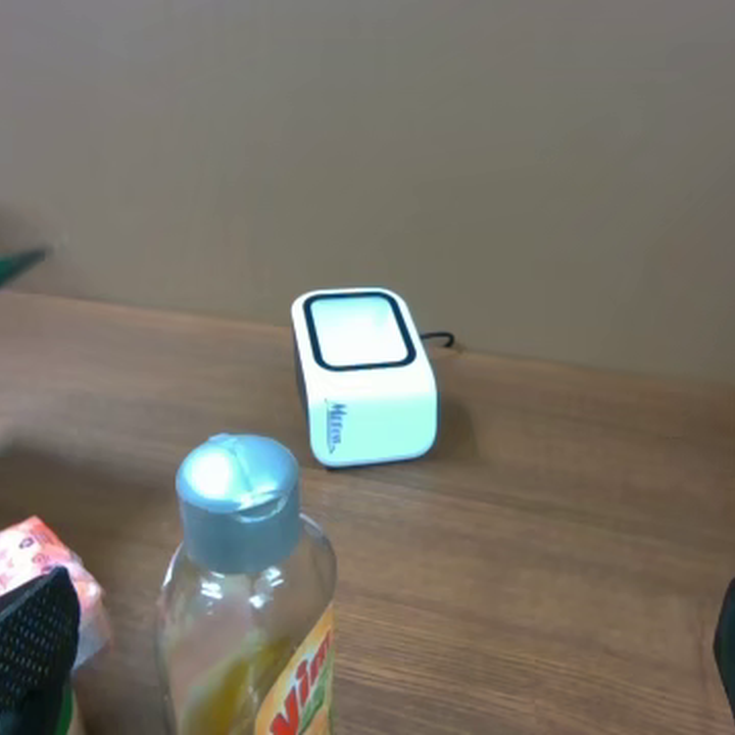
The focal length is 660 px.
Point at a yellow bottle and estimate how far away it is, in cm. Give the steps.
Pixel: (243, 642)
Edges: (164, 584), (333, 584)
Span in pixels = 333 − 164 = 169 px
Actual span ≈ 4.7 cm
Depth = focal length × actual span ÷ span in pixels = 660 × 4.7 ÷ 169 = 18.4 cm
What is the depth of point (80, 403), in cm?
52.5
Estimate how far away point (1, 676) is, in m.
0.077
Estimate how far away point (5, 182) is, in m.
0.694
